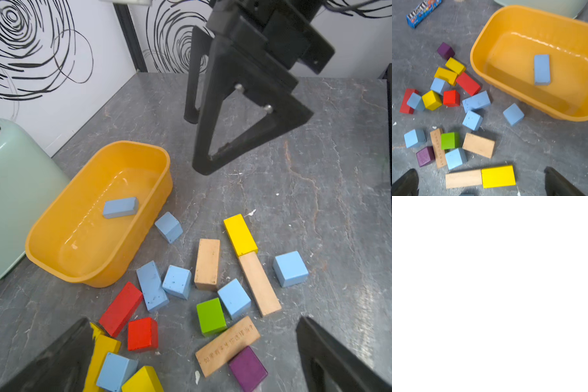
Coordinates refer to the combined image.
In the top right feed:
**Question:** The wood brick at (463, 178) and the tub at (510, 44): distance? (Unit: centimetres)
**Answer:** 29.8

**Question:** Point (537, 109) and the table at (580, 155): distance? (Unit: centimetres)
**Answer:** 10.4

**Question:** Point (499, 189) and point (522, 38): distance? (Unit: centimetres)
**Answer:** 31.4

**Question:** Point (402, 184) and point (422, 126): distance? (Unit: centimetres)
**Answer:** 26.4

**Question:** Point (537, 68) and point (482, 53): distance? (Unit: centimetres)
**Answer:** 12.5

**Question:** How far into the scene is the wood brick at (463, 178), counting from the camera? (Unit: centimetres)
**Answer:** 25.1

